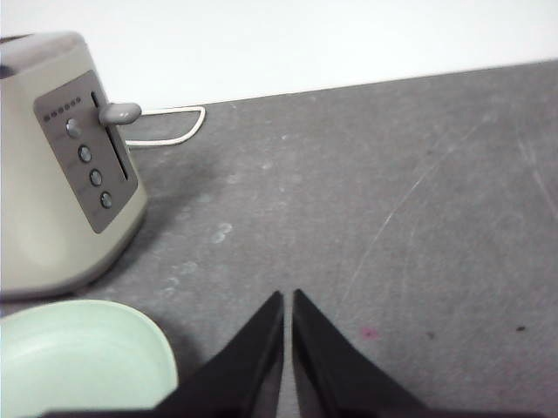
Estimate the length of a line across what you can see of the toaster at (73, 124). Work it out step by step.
True size ≈ 20.3 cm
Endpoints: (73, 33), (73, 289)
Size in pixels = 289 − 33 = 256 px
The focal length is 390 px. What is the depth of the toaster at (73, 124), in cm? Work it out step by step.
Distance = focal length × true size ÷ size in pixels = 390 × 20.3 ÷ 256 = 30.9 cm
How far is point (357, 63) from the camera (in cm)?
67.7
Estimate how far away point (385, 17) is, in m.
0.64
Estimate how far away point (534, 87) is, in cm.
57.0
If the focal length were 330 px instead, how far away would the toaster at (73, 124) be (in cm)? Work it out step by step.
Distance = focal length × true size ÷ size in pixels = 330 × 20.3 ÷ 256 = 26.2 cm
